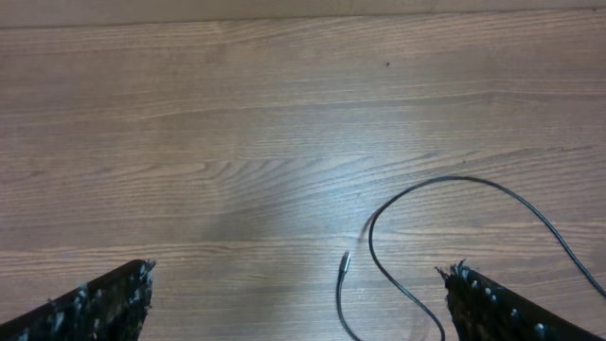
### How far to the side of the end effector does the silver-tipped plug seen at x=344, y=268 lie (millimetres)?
My estimate is 59 mm to the right.

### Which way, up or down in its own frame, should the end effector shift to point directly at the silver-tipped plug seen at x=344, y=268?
Shift down.

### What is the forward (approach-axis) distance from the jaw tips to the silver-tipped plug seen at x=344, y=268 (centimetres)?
Still 27.9 cm.

